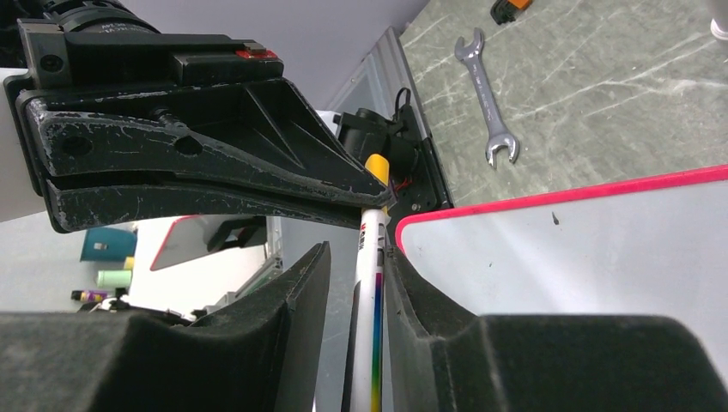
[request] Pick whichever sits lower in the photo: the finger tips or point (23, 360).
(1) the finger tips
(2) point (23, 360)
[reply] 2
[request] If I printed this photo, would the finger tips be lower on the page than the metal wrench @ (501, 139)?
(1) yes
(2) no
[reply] 1
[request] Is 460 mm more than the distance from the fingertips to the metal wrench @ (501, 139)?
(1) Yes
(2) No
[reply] 1
